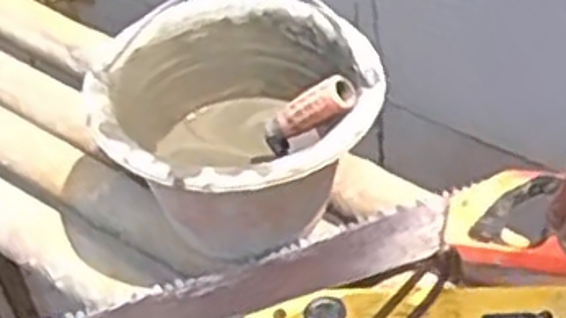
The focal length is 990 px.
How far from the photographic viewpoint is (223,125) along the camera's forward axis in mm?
1012

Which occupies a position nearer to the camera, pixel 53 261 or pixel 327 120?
pixel 327 120

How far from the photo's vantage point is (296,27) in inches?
38.21

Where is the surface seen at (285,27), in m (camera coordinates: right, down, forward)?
(0.003, -0.128, 0.973)

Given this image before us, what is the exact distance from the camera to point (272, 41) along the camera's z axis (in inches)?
39.62

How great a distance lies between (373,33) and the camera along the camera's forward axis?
1.20 m

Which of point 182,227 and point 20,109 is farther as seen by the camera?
point 20,109

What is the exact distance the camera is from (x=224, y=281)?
3.013 feet

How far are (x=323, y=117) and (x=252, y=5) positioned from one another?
0.18m

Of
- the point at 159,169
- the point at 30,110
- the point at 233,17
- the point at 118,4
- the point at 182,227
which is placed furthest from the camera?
the point at 118,4

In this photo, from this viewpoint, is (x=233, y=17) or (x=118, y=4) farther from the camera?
(x=118, y=4)

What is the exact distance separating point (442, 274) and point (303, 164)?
0.17 meters

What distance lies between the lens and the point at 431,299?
0.87 meters

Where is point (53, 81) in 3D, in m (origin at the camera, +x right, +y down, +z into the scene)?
(-0.269, -0.091, 1.193)

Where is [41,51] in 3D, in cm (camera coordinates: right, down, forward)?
(-29.6, -13.2, 124.8)

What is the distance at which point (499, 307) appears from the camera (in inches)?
33.94

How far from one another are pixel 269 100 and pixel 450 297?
293 mm

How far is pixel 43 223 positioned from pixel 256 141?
0.772ft

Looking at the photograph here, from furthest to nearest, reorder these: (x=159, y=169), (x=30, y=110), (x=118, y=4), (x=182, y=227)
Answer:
(x=118, y=4), (x=30, y=110), (x=182, y=227), (x=159, y=169)

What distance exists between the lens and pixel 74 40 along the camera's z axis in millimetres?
1255

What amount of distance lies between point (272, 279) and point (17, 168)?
353 millimetres

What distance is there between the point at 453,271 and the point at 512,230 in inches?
3.68

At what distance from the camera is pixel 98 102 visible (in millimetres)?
885
